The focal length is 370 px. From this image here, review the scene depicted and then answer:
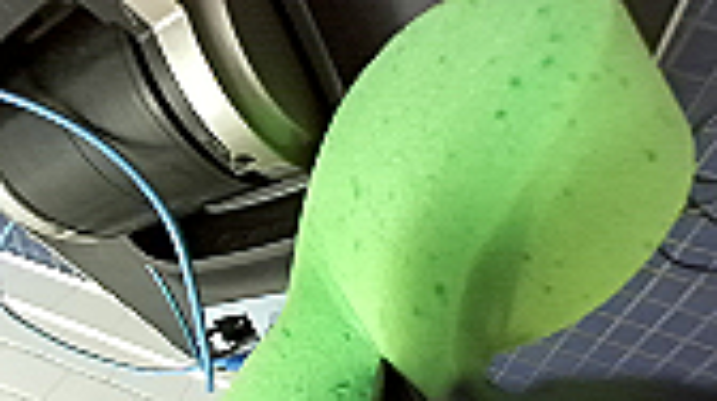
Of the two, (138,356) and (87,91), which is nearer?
(87,91)

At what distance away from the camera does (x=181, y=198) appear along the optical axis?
0.608 feet

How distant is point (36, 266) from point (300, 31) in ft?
3.66

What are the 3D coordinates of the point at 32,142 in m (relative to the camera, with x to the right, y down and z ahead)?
(-0.150, -0.029, 0.175)

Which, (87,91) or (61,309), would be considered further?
(61,309)

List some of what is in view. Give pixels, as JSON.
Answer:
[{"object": "bright green sponge", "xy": [480, 202]}]

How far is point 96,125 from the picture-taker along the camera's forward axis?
160mm

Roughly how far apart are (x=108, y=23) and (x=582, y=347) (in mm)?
783

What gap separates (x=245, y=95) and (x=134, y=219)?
11.0 centimetres

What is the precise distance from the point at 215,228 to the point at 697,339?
29.79 inches

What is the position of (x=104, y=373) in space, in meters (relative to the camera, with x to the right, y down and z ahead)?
(-0.511, 0.355, 0.775)

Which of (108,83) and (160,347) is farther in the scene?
(160,347)

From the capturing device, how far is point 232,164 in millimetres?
163

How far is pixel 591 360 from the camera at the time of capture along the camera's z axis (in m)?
0.66

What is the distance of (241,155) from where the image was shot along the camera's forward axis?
0.16 m

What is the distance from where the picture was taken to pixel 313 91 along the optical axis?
19.0cm

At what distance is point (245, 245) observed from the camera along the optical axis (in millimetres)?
257

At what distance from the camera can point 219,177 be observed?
0.17 meters
